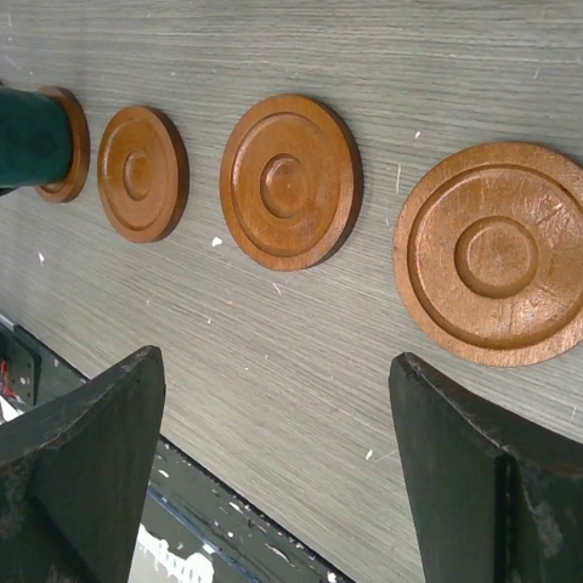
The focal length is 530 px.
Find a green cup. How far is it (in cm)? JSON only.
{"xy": [4, 126], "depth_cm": 44.0}
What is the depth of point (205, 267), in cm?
40.5
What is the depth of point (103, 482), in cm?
10.1
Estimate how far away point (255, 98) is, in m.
0.35
